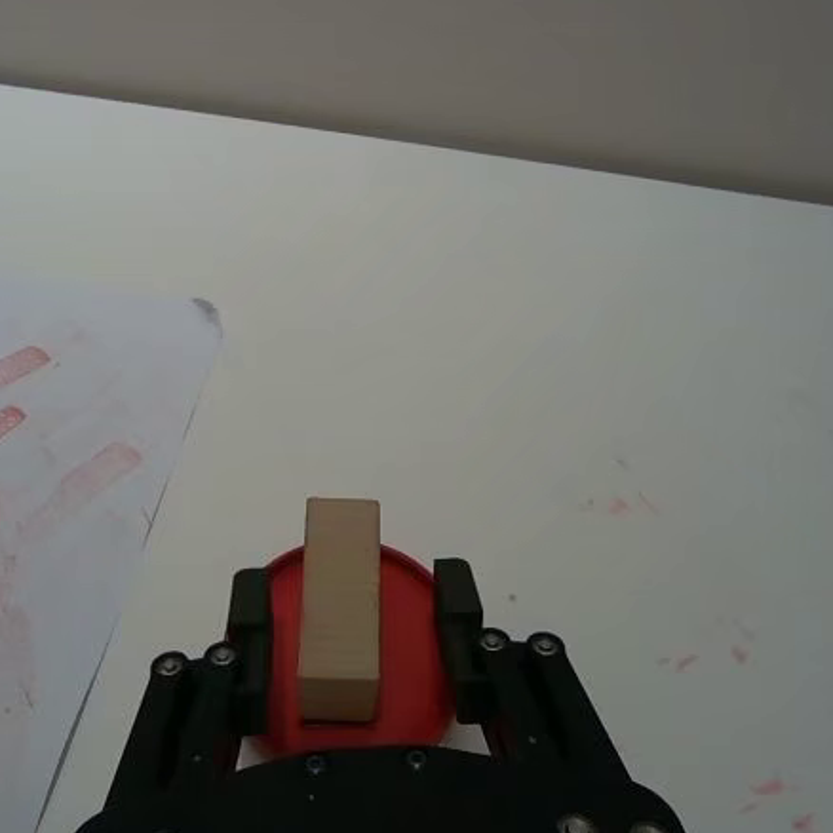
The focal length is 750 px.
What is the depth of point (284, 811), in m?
0.101
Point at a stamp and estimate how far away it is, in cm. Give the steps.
Pixel: (339, 605)
Edge pixels: (338, 499), (338, 721)
Span in the image = 721 - 499 = 222 px
Physical span ≈ 4.7 cm
Distance from the camera = focal length × physical span / span in the image = 750 × 4.7 / 222 = 15.9 cm
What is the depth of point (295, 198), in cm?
31.9
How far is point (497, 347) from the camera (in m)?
0.272
